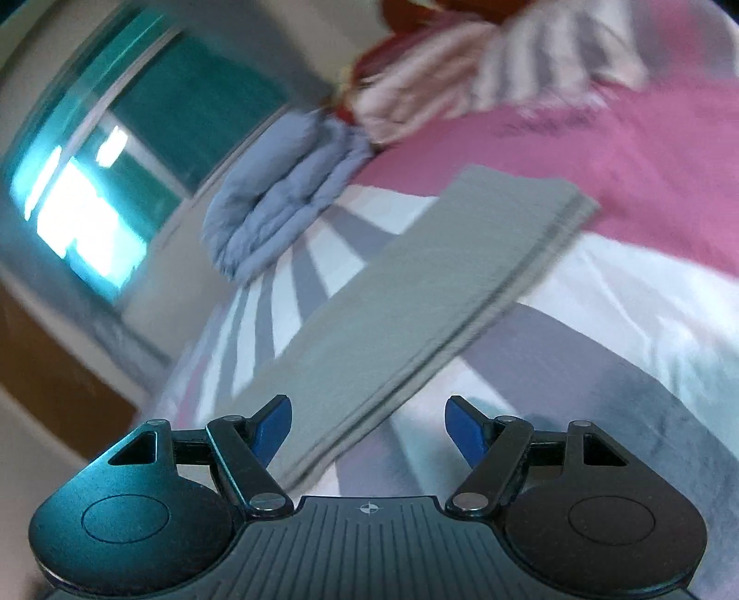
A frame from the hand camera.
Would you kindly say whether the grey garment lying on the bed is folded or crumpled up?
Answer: Folded
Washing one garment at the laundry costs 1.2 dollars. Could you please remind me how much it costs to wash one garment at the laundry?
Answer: Washing one garment costs 1.2 dollars.
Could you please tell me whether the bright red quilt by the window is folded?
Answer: It's folded, but pale blue, not red.
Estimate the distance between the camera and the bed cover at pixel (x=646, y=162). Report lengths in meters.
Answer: 0.170
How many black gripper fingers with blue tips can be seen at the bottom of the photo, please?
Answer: Two
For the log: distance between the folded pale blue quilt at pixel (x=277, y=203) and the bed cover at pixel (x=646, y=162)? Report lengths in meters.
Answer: 0.821
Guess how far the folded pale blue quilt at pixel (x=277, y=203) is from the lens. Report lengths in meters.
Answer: 0.832
